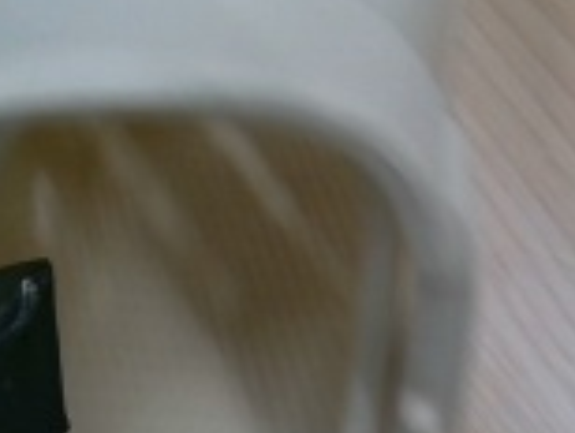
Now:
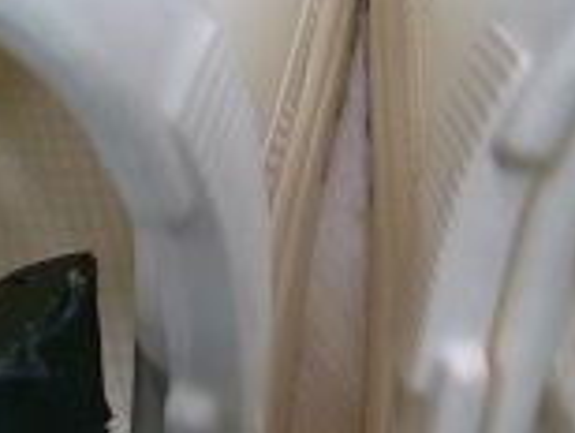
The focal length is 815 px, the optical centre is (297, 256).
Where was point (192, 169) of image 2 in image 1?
[457, 236]
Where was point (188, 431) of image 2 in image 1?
out of view
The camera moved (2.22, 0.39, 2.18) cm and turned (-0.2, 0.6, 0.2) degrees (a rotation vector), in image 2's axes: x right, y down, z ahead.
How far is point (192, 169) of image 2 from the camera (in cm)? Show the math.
Match in image 1: (457, 236)
Lens distortion: small
Without the rotation = (457, 236) rotated by (0.2, -0.6, -0.2) degrees = (448, 233)
Parallax in x = 448 - 192 = 256 px
Pixels from centre = 448 - 297 = 151 px
Depth = (focal length * move right - pixels from centre * move ahead) / parallax = (815 * 2.22 - 151 * 2.18) / 256 = (1809.3 - 329.18) / 256 = 1480.12 / 256 = 5.8 cm
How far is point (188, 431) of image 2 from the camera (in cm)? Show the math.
Match in image 1: out of view, so can't triangulate
Depth ≈ 7.9 cm
